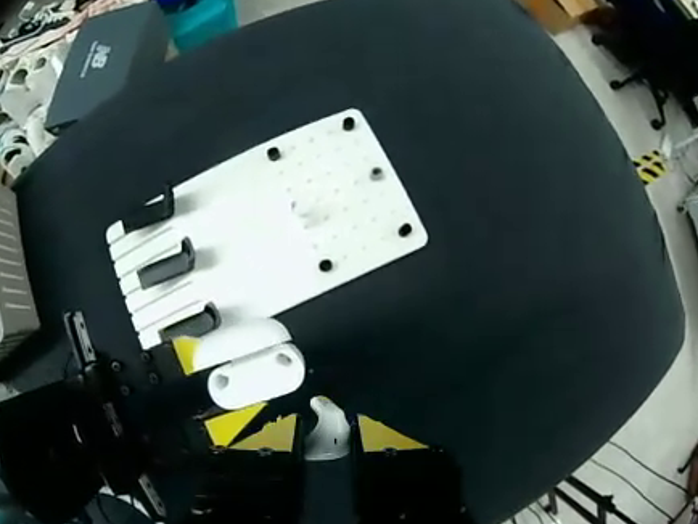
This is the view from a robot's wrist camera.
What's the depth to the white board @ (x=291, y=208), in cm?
31 cm
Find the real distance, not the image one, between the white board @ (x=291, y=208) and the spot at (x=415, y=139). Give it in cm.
15 cm
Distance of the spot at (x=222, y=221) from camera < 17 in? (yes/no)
yes
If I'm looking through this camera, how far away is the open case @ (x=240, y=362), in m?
0.15 m
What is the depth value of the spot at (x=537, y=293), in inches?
13 in
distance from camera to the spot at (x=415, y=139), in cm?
34 cm
